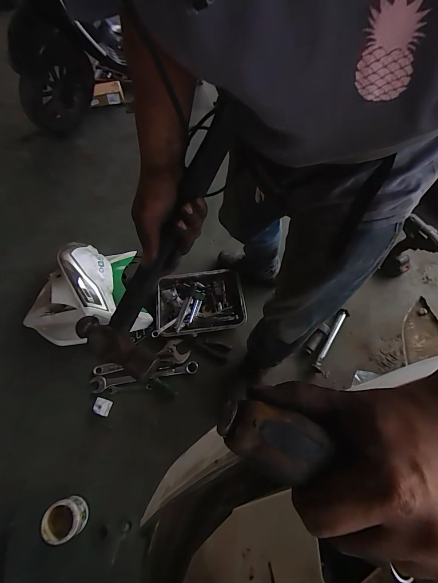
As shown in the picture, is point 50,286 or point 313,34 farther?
point 50,286

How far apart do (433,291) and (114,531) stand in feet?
4.696

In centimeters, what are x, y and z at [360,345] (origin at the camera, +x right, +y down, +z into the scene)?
(53.4, 20.6, 113.4)

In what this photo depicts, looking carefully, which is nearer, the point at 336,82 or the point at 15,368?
the point at 336,82

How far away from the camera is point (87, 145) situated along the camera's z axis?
5.487 ft

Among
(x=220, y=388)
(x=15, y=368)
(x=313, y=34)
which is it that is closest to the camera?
(x=313, y=34)

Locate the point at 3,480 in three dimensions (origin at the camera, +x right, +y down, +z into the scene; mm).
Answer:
(-693, 609, 966)

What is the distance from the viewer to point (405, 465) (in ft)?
0.465

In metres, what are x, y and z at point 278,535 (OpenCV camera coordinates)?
(0.046, 0.188, 0.230)

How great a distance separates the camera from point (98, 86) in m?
1.726

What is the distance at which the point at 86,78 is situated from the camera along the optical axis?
1.588 meters

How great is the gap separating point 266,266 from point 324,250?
27.73 inches

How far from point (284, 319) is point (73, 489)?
1091 mm

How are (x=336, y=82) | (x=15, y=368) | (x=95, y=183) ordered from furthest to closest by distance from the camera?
(x=95, y=183) → (x=15, y=368) → (x=336, y=82)

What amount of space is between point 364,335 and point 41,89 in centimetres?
189.1

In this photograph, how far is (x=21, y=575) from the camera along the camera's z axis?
86.2 cm

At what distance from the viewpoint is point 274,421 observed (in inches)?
6.36

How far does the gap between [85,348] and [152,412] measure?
60.2 centimetres

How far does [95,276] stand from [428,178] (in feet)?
3.327

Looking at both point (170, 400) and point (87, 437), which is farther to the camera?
point (87, 437)

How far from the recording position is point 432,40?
15.9 cm

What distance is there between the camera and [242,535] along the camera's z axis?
9.55 inches

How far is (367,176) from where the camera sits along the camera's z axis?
0.407 m
